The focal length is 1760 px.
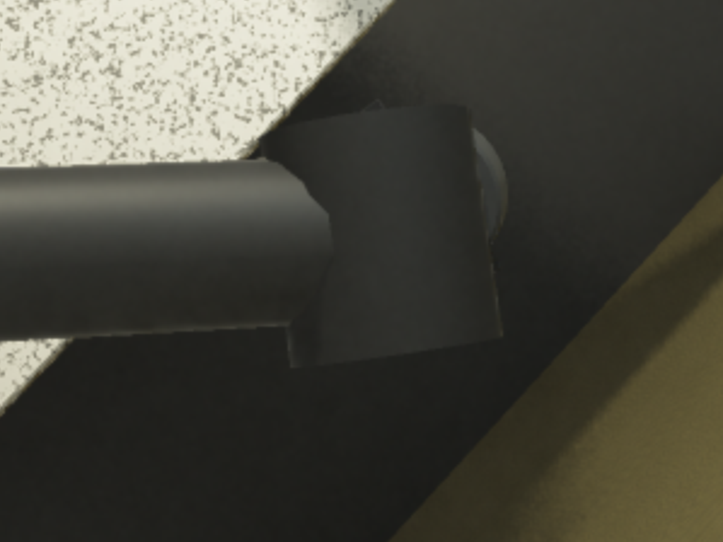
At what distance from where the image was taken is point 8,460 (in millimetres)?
1806

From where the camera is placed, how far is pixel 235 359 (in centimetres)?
181.9

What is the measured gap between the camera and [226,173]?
706 mm

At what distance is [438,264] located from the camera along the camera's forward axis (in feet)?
2.295

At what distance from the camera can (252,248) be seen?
2.272ft

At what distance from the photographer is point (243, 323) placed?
71.6 cm

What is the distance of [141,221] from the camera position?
26.92 inches
